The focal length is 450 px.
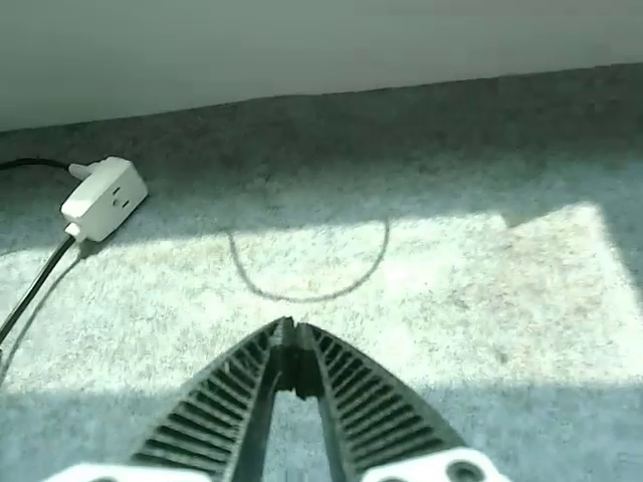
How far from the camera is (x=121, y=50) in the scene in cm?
33.4

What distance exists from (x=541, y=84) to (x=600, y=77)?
4.5cm

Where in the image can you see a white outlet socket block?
(104, 200)

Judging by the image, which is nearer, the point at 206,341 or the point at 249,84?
the point at 206,341

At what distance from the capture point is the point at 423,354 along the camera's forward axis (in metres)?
0.222

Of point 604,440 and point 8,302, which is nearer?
point 604,440

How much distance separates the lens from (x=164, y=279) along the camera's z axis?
26.6cm

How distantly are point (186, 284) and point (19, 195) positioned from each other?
0.166m

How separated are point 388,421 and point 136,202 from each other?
26.7 cm

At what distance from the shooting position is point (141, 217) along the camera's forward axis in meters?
0.300

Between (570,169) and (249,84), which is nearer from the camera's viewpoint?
(570,169)

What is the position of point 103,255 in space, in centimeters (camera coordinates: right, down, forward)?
(-14.3, 0.9, 28.3)

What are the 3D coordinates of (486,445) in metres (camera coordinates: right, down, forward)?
(0.065, 0.087, 0.195)

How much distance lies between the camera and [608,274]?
0.240m

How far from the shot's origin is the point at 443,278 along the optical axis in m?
0.248

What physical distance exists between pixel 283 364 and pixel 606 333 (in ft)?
0.600

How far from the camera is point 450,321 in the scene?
9.13 inches

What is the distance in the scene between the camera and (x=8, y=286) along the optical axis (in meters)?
0.276
